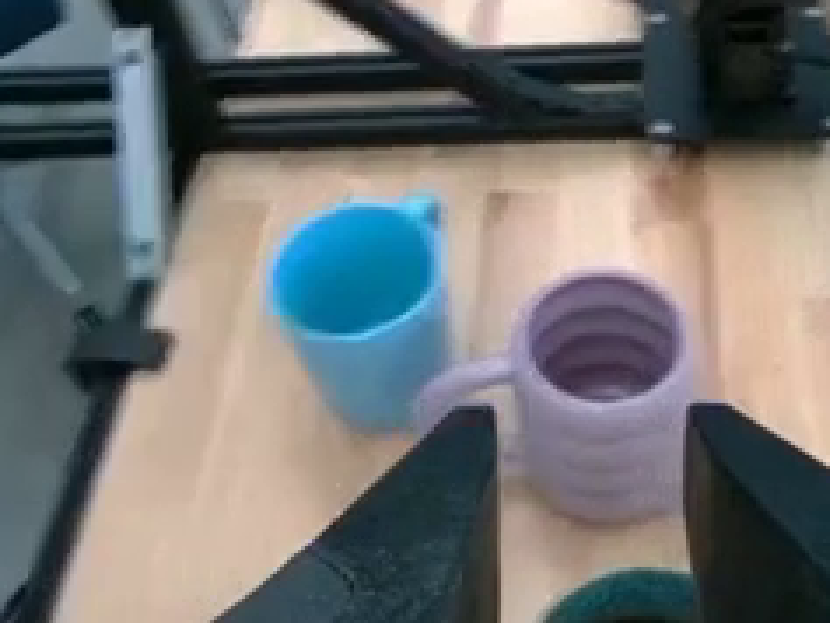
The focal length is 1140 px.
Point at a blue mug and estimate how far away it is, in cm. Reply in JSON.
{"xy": [358, 295], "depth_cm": 61.2}
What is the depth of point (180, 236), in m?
0.723
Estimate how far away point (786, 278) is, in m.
0.651
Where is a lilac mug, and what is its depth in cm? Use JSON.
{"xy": [600, 372], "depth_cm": 55.7}
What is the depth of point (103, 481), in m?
0.610
